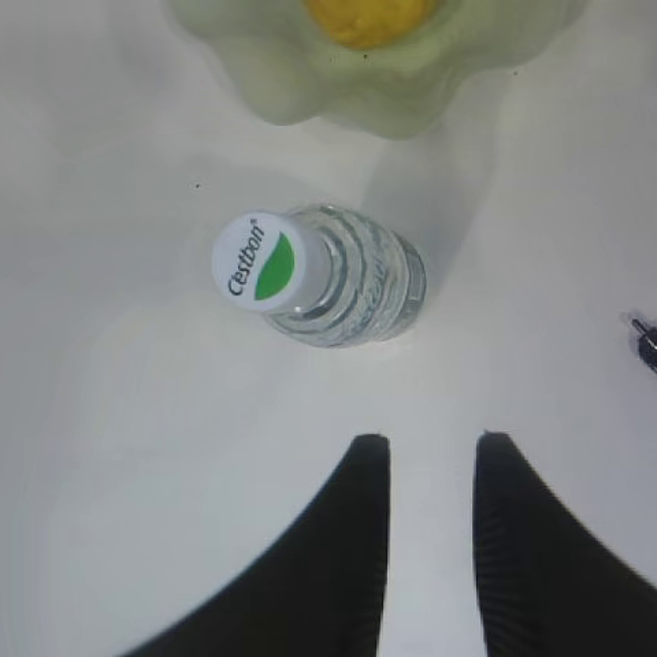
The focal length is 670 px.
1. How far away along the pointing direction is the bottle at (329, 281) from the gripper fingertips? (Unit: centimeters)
10.8cm
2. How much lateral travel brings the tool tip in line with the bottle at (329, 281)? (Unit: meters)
left: 0.032m
